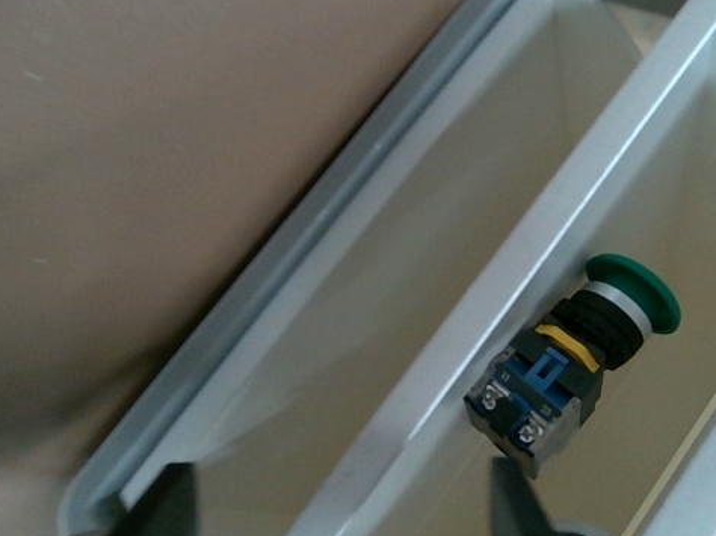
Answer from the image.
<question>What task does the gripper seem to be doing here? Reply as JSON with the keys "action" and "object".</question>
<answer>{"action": "picking up or placing, unclear which", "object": "push-button switch"}</answer>
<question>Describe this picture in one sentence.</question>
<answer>A push-button switch with a green mushroom-shaped cap and a black and blue body lies in one section of a pale divided container, beside a brown surface, with dark gripper fingers showing at the bottom edge.</answer>
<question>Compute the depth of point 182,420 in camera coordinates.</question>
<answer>20.0 centimetres</answer>
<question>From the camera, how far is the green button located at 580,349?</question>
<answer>17.9 centimetres</answer>
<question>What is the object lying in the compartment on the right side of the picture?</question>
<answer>A green push-button switch</answer>
